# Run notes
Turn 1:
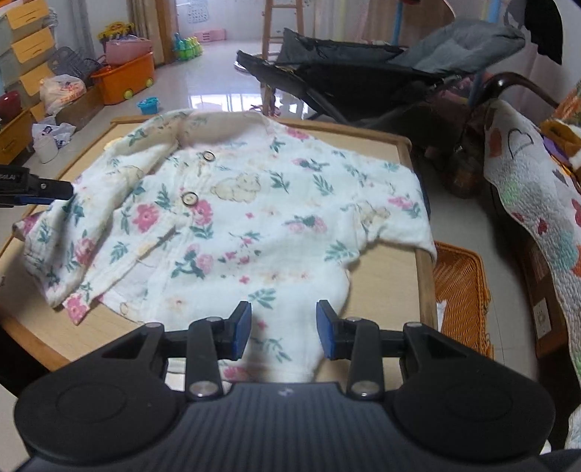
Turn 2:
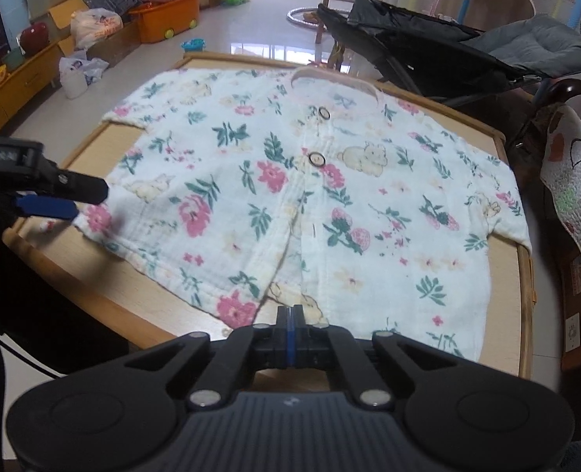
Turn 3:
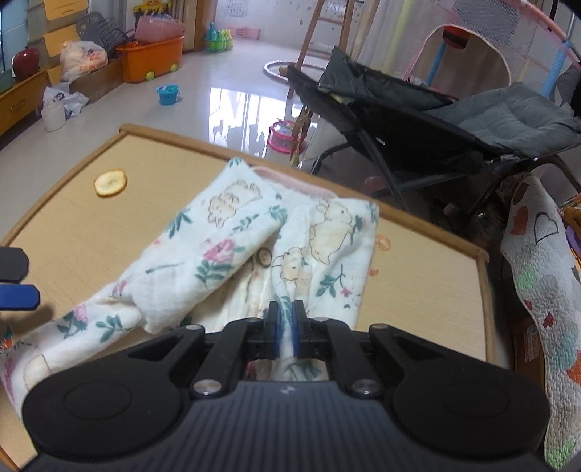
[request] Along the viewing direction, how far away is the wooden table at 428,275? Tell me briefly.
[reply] The wooden table at 428,275 sits 0.231 m from the camera.
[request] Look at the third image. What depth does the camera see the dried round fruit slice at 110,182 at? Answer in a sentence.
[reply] From the lens, the dried round fruit slice at 110,182 is about 0.229 m away.
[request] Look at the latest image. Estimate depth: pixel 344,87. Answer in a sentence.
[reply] Seen from the camera, pixel 344,87 lies at a depth of 0.806 m.
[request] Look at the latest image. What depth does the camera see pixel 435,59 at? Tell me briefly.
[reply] Pixel 435,59 lies at roughly 1.612 m from the camera.
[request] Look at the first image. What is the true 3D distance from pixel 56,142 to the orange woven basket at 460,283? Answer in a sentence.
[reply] The straight-line distance between pixel 56,142 and the orange woven basket at 460,283 is 2.109 m.
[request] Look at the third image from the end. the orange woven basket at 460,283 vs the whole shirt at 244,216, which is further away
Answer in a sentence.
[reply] Between the orange woven basket at 460,283 and the whole shirt at 244,216, the more distant from the lens is the orange woven basket.
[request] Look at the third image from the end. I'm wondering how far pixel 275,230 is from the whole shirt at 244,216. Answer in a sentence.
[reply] Going straight from the whole shirt at 244,216 to pixel 275,230 covers 0.033 m.
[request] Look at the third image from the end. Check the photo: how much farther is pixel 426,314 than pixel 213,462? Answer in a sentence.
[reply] Relative to the camera, pixel 426,314 is deeper than pixel 213,462 by 0.150 m.
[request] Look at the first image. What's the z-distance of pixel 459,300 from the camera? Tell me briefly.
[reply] Pixel 459,300 has a depth from the camera of 0.583 m.
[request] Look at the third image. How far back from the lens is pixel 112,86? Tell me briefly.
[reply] Pixel 112,86 is at a depth of 1.382 m.
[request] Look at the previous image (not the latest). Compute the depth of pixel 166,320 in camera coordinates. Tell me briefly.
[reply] The depth of pixel 166,320 is 0.167 m.
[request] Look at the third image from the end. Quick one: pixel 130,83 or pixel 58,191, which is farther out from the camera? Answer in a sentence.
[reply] Seen from the camera, of pixel 58,191 and pixel 130,83 the further one is pixel 130,83.
